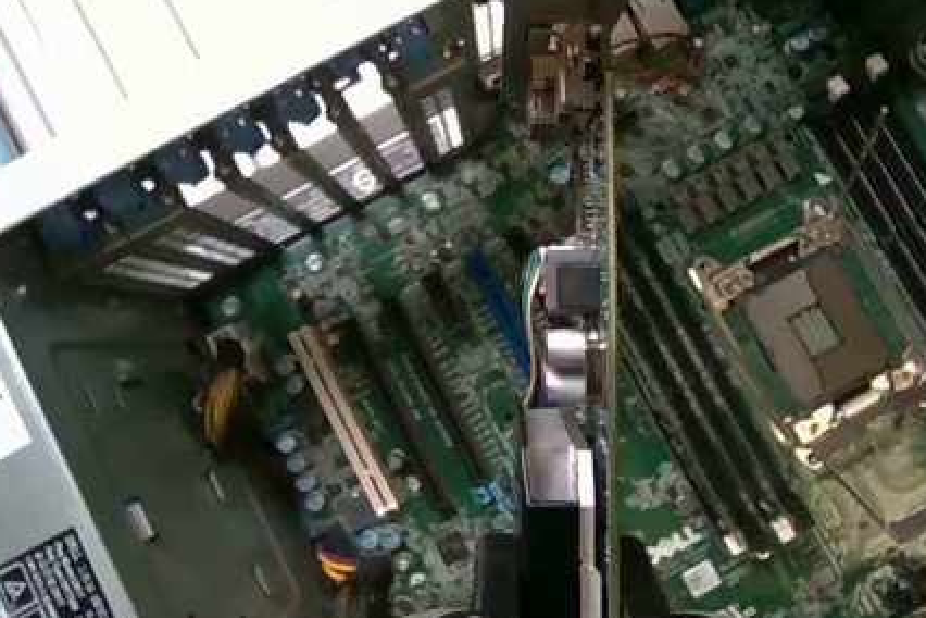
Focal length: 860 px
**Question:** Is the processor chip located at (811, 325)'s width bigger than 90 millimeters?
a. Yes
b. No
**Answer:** b.

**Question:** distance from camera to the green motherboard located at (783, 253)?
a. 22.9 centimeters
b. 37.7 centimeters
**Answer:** b.

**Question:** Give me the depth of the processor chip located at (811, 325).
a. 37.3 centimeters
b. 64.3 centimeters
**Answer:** a.

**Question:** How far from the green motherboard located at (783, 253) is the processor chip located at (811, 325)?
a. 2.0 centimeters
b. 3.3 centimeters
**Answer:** b.

